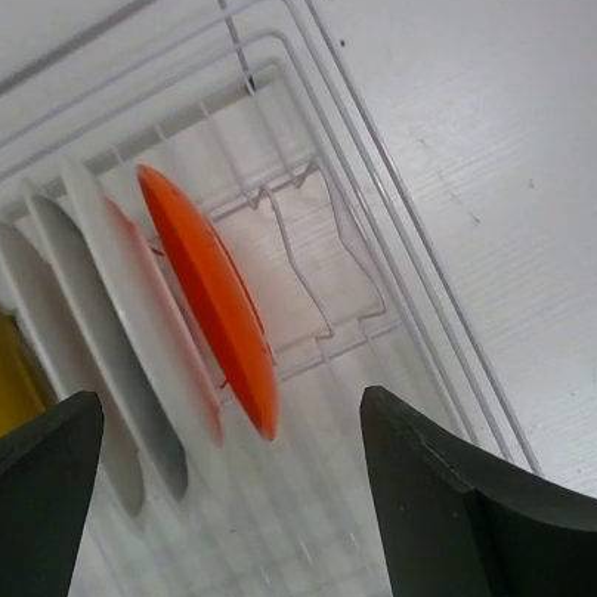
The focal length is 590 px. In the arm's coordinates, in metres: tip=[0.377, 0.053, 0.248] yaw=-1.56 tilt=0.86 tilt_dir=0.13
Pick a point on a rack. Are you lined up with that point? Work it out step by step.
Rack: at (263, 578)
Spot straight below the gripper: (276, 363)
Error right in the image ≈ -0.023 m
Error up in the image ≈ -0.152 m
Image right, in the arm's axes = (cos(yaw), sin(yaw)) = (cos(-1.56), sin(-1.56)) = (0.011, -1.000)
Image up, in the arm's axes = (-sin(yaw), cos(yaw)) = (1.000, 0.011)
Move = error right × image right + error up × image up = -0.023 × (0.011, -1.000) + (-0.152) × (1.000, 0.011) = (-0.152, 0.021) m
Goal = tip + move = (0.377, 0.053) + (-0.152, 0.021) = (0.225, 0.074) m
Length of the move = √((-0.152)² + 0.021²) = 0.153 m
Lined up (within 0.02 m)? 0.153 ≥ 0.02, so no
